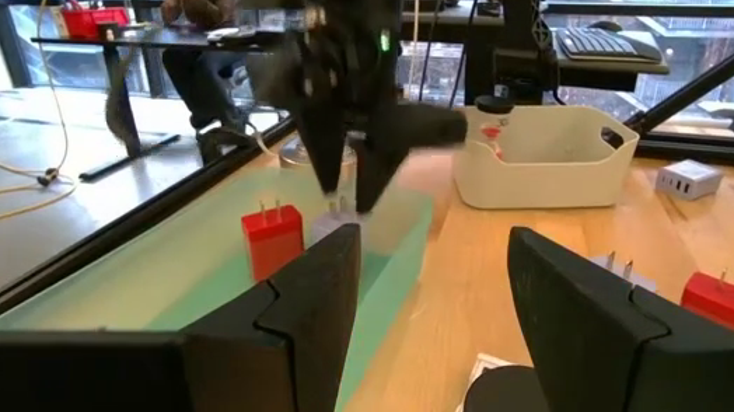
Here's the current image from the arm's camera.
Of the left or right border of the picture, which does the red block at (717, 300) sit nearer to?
right
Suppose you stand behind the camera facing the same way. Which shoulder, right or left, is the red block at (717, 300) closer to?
right
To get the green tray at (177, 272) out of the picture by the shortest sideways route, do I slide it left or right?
left
